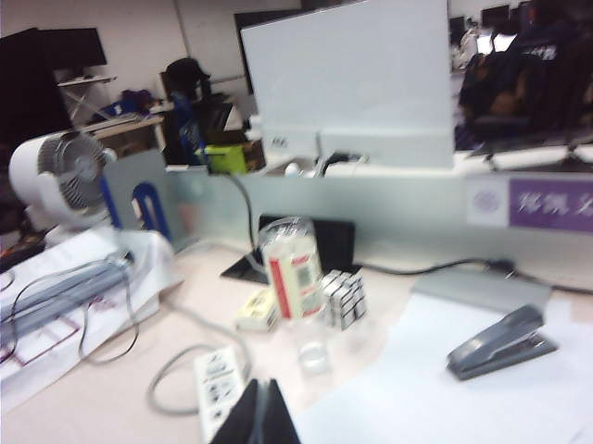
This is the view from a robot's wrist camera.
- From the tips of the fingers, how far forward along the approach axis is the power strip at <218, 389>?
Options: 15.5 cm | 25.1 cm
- 25.1 cm
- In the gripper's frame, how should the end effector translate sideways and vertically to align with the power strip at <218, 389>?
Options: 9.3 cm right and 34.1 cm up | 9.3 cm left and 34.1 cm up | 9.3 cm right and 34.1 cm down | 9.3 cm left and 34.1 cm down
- 9.3 cm left and 34.1 cm down
